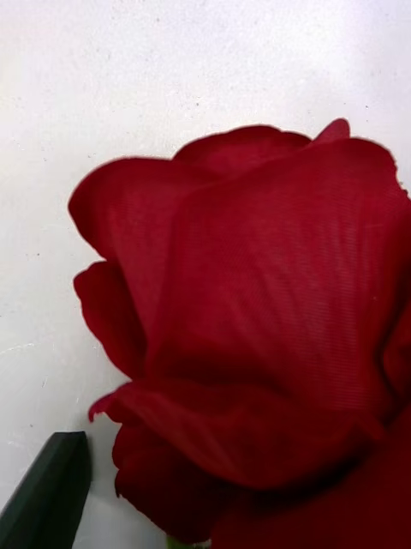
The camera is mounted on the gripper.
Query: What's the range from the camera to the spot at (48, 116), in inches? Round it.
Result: ~4 inches
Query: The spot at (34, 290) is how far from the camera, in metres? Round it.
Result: ~0.11 metres
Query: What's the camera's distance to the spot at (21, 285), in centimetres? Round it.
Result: ~11 centimetres
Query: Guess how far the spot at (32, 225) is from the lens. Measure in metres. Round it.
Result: ~0.11 metres
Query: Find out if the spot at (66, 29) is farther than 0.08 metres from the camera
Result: Yes
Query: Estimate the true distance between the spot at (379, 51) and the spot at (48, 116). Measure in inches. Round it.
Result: ~5 inches
